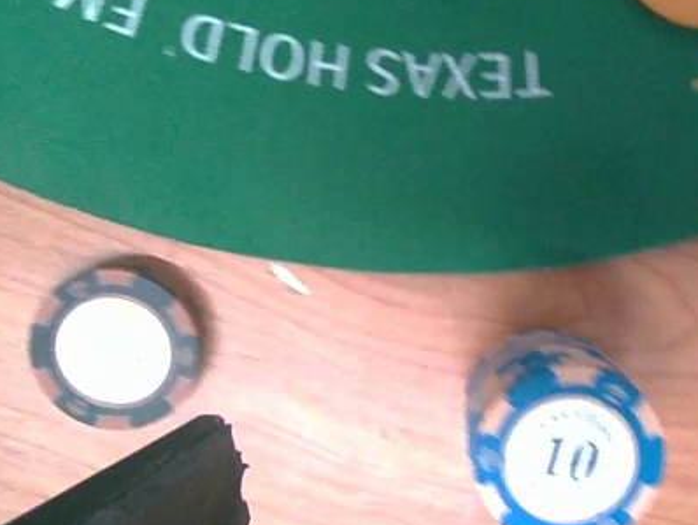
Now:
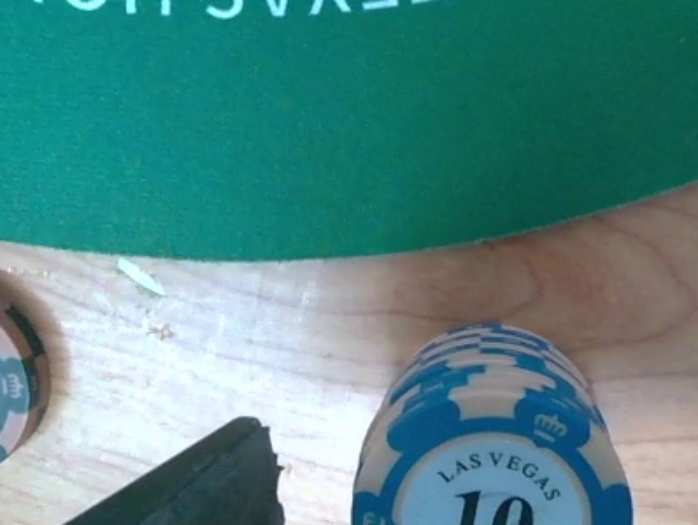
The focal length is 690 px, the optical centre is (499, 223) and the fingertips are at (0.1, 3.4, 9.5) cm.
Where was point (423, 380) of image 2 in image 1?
[520, 359]
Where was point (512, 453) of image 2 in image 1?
[590, 412]
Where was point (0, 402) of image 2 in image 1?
[175, 369]
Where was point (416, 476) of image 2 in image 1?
[522, 424]
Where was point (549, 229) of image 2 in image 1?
[600, 263]
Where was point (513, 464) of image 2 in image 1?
[590, 419]
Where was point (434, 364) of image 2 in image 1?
[524, 350]
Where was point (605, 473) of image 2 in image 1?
[650, 428]
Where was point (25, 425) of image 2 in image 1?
[186, 388]
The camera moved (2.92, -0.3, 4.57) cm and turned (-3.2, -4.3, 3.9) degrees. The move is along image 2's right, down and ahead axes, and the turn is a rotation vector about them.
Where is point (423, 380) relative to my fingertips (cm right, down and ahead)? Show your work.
In image 1: (520, 359)
Lens distortion: small
With the camera's turn undone = (520, 359) rotated by (3.2, 4.3, -3.9) degrees = (579, 317)
Disparity in x = 579 − 423 = 156 px
Pixels from centre = 579 − 499 = 80 px
Depth = (focal length × move right − pixels from centre × move ahead) / disparity = (690 × 2.92 − 80 × 4.57) / 156 = (2014.8 − 365.6) / 156 = 1649.2 / 156 = 10.6 cm
Right of the camera = (x − centre x) × depth / focal length = (423 − 499) × 10.6 / 690 = -1.2 cm
Down from the camera = (y − centre y) × depth / focal length = (380 − 223) × 10.6 / 690 = 2.4 cm
Offset = (right, down, depth) − fingertips = (-1.2, 2.4, 10.6) − (0.1, 3.4, 9.5) = (-1.3, -1.0, 1.1) cm
Would the fingertips close on that exact spot? maybe
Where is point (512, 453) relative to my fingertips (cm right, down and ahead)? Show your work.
In image 1: (590, 412)
Lens distortion: small
With the camera's turn undone = (590, 412) rotated by (3.2, 4.3, -3.9) degrees = (653, 365)
Disparity in x = 653 − 512 = 141 px
Pixels from centre = 653 − 499 = 154 px
Depth = (focal length × move right − pixels from centre × move ahead) / disparity = (690 × 2.92 − 154 × 4.57) / 141 = (2014.8 − 703.78) / 141 = 1311.02 / 141 = 9.3 cm
Right of the camera = (x − centre x) × depth / focal length = (512 − 499) × 9.3 / 690 = 0.2 cm
Down from the camera = (y − centre y) × depth / focal length = (453 − 223) × 9.3 / 690 = 3.1 cm
Offset = (right, down, depth) − fingertips = (0.2, 3.1, 9.3) − (0.1, 3.4, 9.5) = (0.1, -0.3, -0.2) cm
Would the fingertips close on that exact spot? yes
